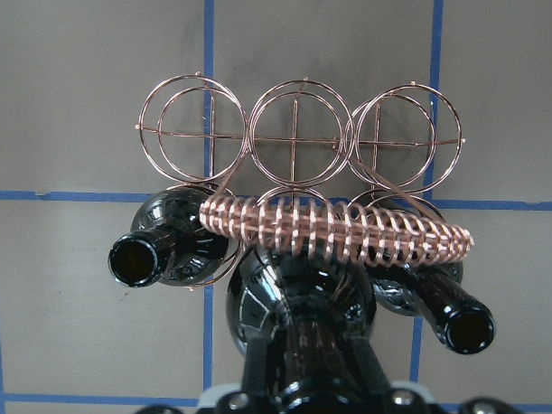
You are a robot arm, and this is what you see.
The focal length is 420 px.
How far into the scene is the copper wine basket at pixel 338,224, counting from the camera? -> The camera is 13.0 centimeters from the copper wine basket at pixel 338,224.
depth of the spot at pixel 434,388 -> Roughly 48.4 centimeters.
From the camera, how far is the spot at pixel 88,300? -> The camera is 47.5 centimeters from the spot at pixel 88,300.
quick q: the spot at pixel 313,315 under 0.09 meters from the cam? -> No.
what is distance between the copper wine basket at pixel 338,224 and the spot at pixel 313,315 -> roughly 5.3 centimeters
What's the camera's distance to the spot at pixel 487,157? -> Roughly 44.9 centimeters.
